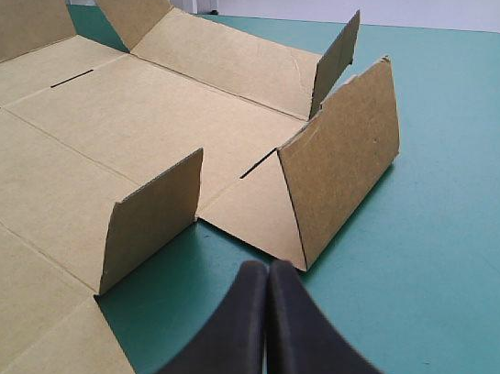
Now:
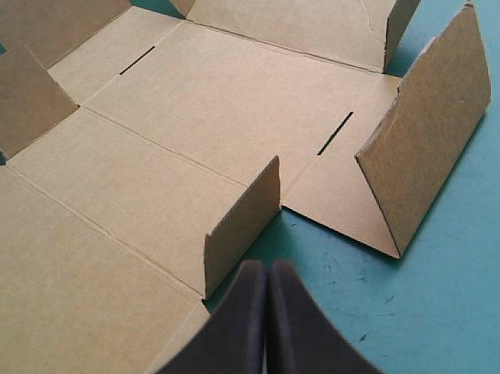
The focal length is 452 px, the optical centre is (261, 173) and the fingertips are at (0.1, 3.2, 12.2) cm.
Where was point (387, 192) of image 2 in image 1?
[302, 197]
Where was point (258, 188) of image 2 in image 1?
[179, 173]
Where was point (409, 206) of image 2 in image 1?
[321, 221]
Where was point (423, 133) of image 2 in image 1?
[339, 155]
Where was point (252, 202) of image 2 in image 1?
[171, 189]
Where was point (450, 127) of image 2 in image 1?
[363, 161]
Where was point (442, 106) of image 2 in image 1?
[357, 139]
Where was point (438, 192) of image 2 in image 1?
[347, 219]
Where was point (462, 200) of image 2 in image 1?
[368, 230]
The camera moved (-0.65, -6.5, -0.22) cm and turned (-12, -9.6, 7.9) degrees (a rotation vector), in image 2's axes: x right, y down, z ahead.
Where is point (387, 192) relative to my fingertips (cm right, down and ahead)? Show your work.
In image 1: (302, 197)
Lens distortion: small
With the camera's turn undone = (302, 197) rotated by (12, 9.6, -7.9) degrees = (378, 90)
Disparity in y = 90 - 192 = -102 px
Pixels from centre = 90 - 173 = -83 px
Depth = (focal length · move down - pixels from centre · move ahead) / disparity = (452 · (-6.5) - (-83) · (-0.22)) / (-102) = (-2938 - 18.26) / (-102) = -2956.26 / (-102) = 29.0 cm
Right of the camera = (x - centre x) · depth / focal length = (387 - 261) · 29.0 / 452 = 8.1 cm
Down from the camera = (y - centre y) · depth / focal length = (192 - 173) · 29.0 / 452 = 1.2 cm
From the fingertips = (right, down, depth) - fingertips = (8.1, 1.2, 29.0) - (0.1, 3.2, 12.2) = (8.0, -2.0, 16.8) cm
Between the fingers? no
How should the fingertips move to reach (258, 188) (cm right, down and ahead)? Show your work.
In image 1: (179, 173)
Lens distortion: small
With the camera's turn undone = (179, 173) rotated by (12, 9.6, -7.9) degrees = (249, 84)
Disparity in y = 84 - 188 = -104 px
Pixels from centre = 84 - 173 = -89 px
Depth = (focal length · move down - pixels from centre · move ahead) / disparity = (452 · (-6.5) - (-89) · (-0.22)) / (-104) = (-2938 - 19.58) / (-104) = -2957.58 / (-104) = 28.4 cm
Right of the camera = (x - centre x) · depth / focal length = (258 - 261) · 28.4 / 452 = -0.2 cm
Down from the camera = (y - centre y) · depth / focal length = (188 - 173) · 28.4 / 452 = 0.9 cm
From the fingertips = (right, down, depth) - fingertips = (-0.2, 0.9, 28.4) - (0.1, 3.2, 12.2) = (-0.3, -2.3, 16.2) cm
Between the fingers? no
